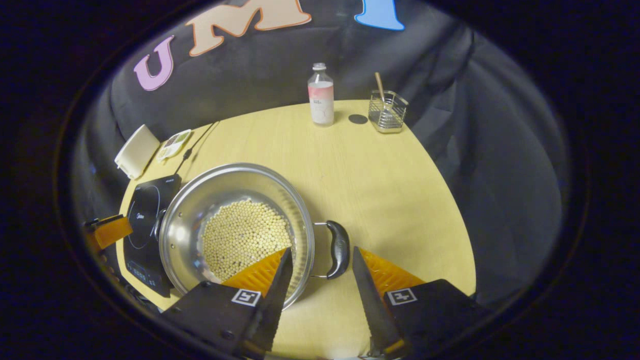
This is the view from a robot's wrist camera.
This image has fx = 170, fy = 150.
Out of the surface at x=237, y=182 and the surface at x=351, y=287, closest to the camera is the surface at x=351, y=287.
Checking the surface at x=273, y=281 against the surface at x=250, y=92, the farther from the camera turns out to be the surface at x=250, y=92.
Judging by eye, the surface at x=263, y=177 is 24.7 cm from the camera.
